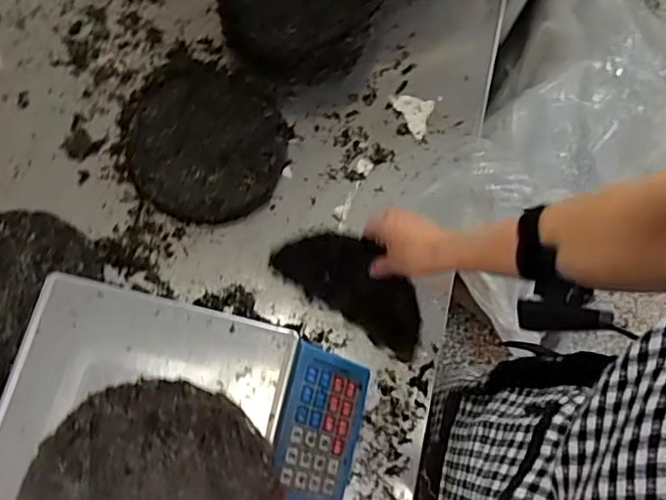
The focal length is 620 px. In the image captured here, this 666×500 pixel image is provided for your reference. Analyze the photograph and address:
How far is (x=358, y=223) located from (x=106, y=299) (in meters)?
0.337

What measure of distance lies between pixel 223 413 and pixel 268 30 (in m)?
0.474

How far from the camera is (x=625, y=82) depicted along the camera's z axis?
4.062ft

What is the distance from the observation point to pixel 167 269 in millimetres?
737

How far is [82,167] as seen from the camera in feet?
2.556

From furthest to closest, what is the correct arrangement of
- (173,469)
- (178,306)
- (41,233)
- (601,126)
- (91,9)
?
1. (601,126)
2. (91,9)
3. (41,233)
4. (178,306)
5. (173,469)

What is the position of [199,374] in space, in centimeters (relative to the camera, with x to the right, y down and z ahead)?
(-11.3, 10.5, 50.9)

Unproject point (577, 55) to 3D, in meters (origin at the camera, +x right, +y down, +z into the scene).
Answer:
(0.493, -0.398, 1.310)

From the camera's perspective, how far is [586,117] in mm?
1206

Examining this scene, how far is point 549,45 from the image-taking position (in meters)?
1.310

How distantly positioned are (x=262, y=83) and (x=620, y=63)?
0.776 m

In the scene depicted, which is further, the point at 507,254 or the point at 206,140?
the point at 206,140

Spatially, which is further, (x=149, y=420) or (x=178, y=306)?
(x=178, y=306)

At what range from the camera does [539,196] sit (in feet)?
3.807

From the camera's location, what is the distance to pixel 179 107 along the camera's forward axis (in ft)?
2.572

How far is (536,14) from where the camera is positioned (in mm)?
1345

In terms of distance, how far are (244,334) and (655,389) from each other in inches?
12.83

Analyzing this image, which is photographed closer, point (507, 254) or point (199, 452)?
point (199, 452)

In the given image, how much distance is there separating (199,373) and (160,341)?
45mm

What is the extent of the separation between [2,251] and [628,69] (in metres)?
1.154

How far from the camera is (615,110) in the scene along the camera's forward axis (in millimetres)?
1227

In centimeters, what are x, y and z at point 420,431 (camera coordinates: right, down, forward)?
(9.5, 20.2, 69.6)

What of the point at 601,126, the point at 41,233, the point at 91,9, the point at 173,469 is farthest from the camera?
the point at 601,126
